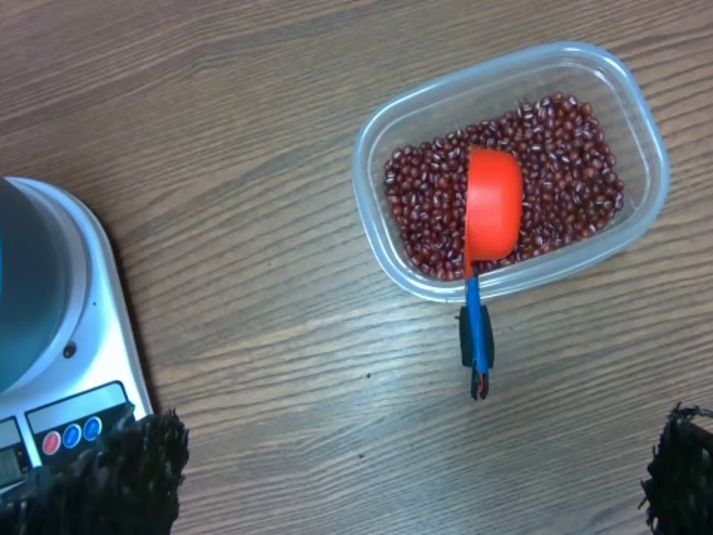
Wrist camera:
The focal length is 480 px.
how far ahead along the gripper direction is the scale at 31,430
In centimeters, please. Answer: 16.1cm from the fingertips.
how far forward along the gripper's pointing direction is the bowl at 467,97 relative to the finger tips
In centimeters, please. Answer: About 21.4cm along the axis.
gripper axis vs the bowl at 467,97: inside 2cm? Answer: no
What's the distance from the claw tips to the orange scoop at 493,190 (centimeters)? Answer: My estimate: 17.5cm.
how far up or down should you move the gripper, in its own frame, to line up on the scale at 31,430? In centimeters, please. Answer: Go 15.2cm down.
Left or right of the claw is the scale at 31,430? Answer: The answer is left.
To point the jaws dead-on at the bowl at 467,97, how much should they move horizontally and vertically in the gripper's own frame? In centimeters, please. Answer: Move the gripper 2.2cm right and 4.4cm up.
